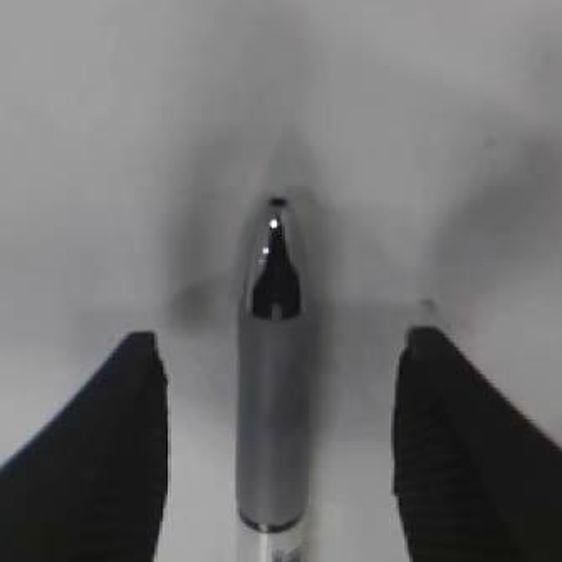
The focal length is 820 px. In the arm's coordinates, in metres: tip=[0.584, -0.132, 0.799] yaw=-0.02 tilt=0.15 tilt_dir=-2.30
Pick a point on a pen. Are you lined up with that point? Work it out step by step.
Pen: pixel (274, 383)
Where the gripper would land: (277, 354)
Gap right in the image: about -0.001 m
Gap up in the image: about -0.003 m
Image right, in the arm's axes = (cos(yaw), sin(yaw)) = (cos(-0.02), sin(-0.02)) = (1.000, -0.020)
Image up, in the arm's axes = (-sin(yaw), cos(yaw)) = (0.020, 1.000)
Move = gap right * image right + gap up * image up = -0.001 * (1.000, -0.020) + (-0.003) * (0.020, 1.000) = (-0.001, -0.003) m
New position = tip + move = (0.584, -0.132) + (-0.001, -0.003) = (0.583, -0.135) m
Length of the move = sqrt((-0.001)^2 + (-0.003)^2) = 0.003 m
Lined up (within 0.02 m)? 0.003 < 0.02, so yes
